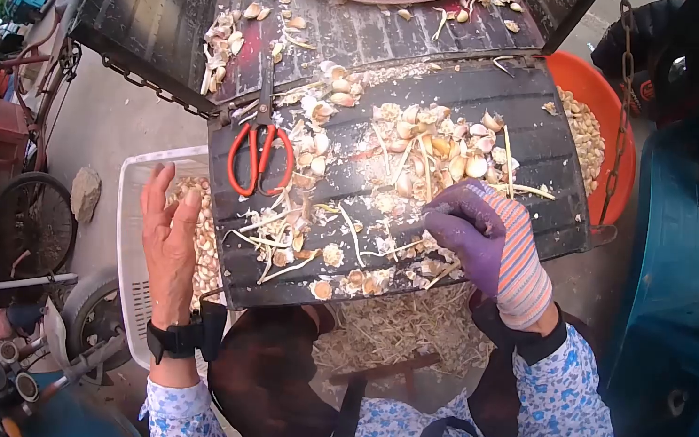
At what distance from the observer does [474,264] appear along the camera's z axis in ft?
0.658

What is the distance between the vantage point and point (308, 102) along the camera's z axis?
359 millimetres

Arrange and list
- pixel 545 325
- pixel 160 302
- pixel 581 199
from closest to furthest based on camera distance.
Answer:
pixel 545 325, pixel 160 302, pixel 581 199

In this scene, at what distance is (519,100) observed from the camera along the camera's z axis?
32.8 centimetres

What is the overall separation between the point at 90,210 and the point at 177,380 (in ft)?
4.093

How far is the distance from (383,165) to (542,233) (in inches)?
9.08

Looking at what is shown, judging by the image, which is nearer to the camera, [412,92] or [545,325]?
[545,325]

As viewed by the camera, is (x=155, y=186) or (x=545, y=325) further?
(x=155, y=186)

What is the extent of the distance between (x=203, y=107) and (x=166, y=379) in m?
0.373

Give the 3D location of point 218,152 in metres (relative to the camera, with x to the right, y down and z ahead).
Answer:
(-0.198, -0.097, 0.395)

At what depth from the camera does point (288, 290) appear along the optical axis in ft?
1.227

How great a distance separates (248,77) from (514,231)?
397 millimetres

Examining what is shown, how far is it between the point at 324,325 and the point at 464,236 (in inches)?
23.15

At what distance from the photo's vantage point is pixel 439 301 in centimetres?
68.6

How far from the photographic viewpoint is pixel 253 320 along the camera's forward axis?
433 mm

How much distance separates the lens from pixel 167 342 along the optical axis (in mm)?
220

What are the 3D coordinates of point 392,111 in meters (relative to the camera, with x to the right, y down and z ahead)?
(0.054, -0.135, 0.346)

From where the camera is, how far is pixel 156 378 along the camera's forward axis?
0.222m

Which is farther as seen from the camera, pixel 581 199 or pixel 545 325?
pixel 581 199

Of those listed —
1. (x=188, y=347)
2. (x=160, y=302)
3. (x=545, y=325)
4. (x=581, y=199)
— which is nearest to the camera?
(x=545, y=325)

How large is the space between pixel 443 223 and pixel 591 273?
839 millimetres

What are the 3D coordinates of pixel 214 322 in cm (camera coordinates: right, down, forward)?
(-15.0, 11.8, 28.4)

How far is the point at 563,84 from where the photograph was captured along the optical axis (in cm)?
63.9
